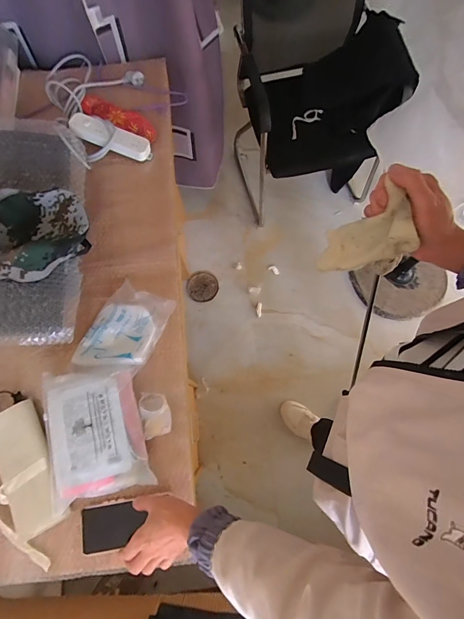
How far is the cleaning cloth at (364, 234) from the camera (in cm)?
45.3
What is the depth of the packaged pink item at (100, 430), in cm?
63.2
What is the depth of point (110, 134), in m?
0.804
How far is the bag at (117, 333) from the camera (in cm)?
70.0
